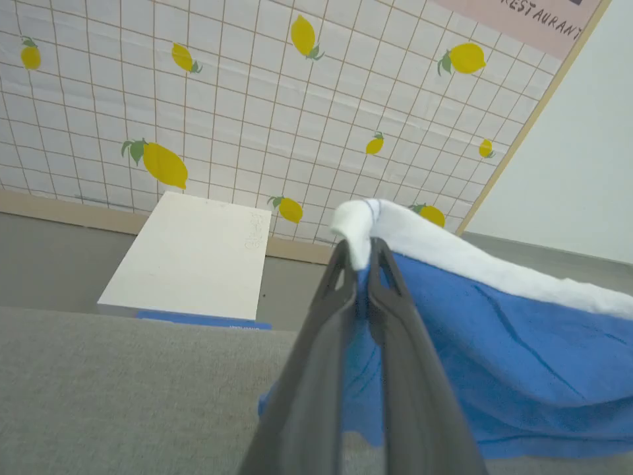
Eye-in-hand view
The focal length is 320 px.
Prompt: Please compare the point at (59, 336) and the white gridded wall panel near (224, 99) and say which is nearer to the camera. Answer in a sentence.
Response: The nearer to the camera, of the point at (59, 336) and the white gridded wall panel near (224, 99), is the point at (59, 336).

Prompt: Please compare the point at (434, 130) and the point at (19, 438) and say which is nearer to the camera. Answer in a sentence.
Response: The nearer to the camera, of the point at (434, 130) and the point at (19, 438), is the point at (19, 438).

Prompt: Please compare the point at (169, 347) and the point at (513, 194) and say which is nearer to the camera. Answer in a sentence.
Response: The nearer to the camera, of the point at (169, 347) and the point at (513, 194), is the point at (169, 347).

Prompt: Please compare the point at (481, 46) and the point at (523, 194) and say which is nearer to the camera. Answer in a sentence.
Response: The nearer to the camera, of the point at (481, 46) and the point at (523, 194), is the point at (481, 46).

Prompt: Please determine how far apart the point at (481, 46) and the point at (523, 194) are. Answer in a sentence.
Response: Taking depth into account, the point at (481, 46) and the point at (523, 194) are 0.595m apart.

Prompt: Straight-line distance, the point at (59, 336) to the white gridded wall panel near (224, 99)? Answer in a sentence.
Response: The vector from the point at (59, 336) to the white gridded wall panel near (224, 99) has a length of 0.467m.

Prompt: Next, the distance between the point at (19, 438) and the point at (434, 130). Answer in a sentence.
Response: The distance of the point at (19, 438) from the point at (434, 130) is about 0.678m.

